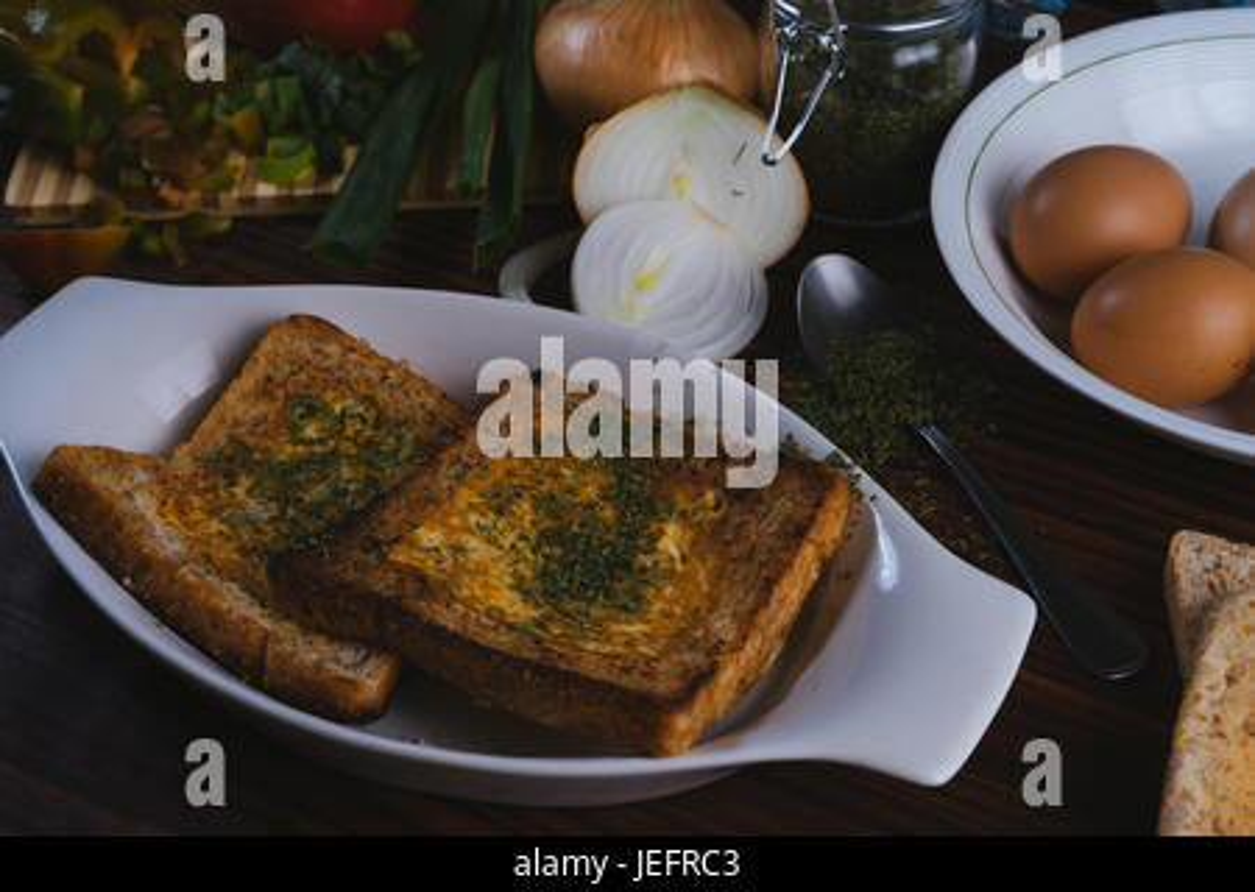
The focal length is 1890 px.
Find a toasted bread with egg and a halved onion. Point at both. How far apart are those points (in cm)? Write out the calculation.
Toasted bread with egg: at (578, 581), depth ≈ 46.5 cm
Halved onion: at (695, 168), depth ≈ 59.3 cm
Offset in the image plane ≈ 12.5 cm
Depth offset = 59.3 - 46.5 = 12.8 cm
Total distance = √(offset in the image plane² + depth offset²) = √(12.5² + 12.8²) = 17.9 cm
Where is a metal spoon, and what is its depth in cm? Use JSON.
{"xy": [1038, 567], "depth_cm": 50.1}
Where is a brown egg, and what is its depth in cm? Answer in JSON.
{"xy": [1094, 216], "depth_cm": 55.5}
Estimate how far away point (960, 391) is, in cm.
55.3
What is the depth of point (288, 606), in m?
0.460
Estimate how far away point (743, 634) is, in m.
0.454
